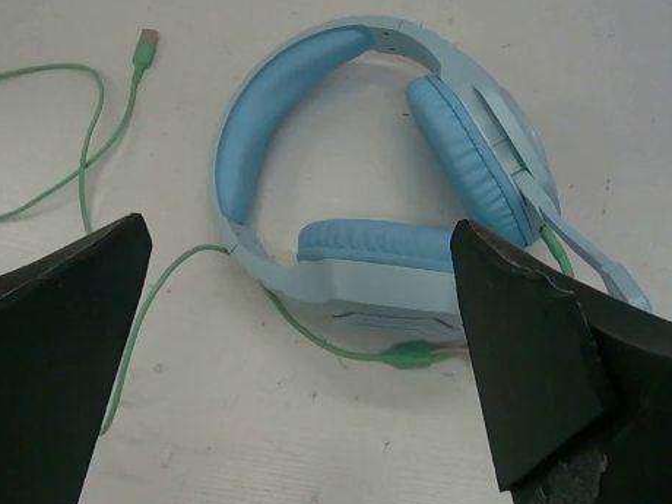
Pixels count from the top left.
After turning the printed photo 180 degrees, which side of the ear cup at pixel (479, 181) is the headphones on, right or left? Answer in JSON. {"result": "right"}
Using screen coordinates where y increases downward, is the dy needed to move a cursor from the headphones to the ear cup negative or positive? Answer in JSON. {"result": "negative"}
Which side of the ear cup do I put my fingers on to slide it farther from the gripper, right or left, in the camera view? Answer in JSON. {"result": "left"}
